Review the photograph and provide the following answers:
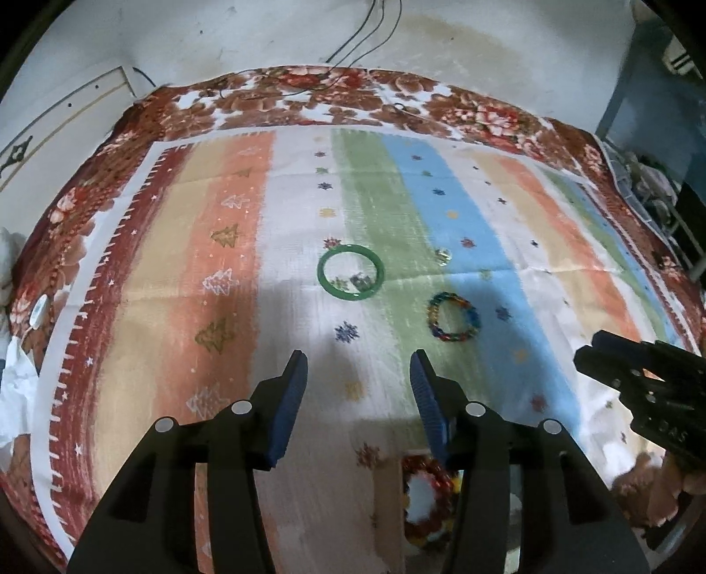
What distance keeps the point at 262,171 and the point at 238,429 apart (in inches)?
16.87

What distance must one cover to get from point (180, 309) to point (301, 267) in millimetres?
145

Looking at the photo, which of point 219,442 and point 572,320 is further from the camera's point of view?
point 572,320

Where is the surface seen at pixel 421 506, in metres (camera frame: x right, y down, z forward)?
(0.053, 0.180, 0.169)

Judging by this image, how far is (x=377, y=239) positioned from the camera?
0.341 metres

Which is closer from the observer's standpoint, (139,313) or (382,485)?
(382,485)

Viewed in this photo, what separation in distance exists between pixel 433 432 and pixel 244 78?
3.370 ft

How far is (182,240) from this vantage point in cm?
30.0

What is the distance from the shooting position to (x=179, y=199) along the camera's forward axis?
0.346 meters

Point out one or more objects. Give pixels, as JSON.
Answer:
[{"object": "multicoloured bead bracelet", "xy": [453, 317]}, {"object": "green bangle", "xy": [351, 272]}, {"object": "red bead bracelet", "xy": [426, 495]}, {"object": "small ring", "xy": [442, 255]}, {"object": "blue rack", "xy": [649, 111]}]

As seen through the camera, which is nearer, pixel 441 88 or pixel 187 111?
pixel 187 111

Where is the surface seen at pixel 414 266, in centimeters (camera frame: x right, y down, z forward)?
(6.8, -3.0, 32.3)

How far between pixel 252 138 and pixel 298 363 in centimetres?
53.8

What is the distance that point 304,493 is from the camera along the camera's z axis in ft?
0.546

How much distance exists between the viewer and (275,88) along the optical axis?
0.627 meters

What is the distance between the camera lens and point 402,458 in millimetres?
196

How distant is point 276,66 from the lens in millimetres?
673

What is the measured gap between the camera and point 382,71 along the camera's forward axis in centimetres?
70.8
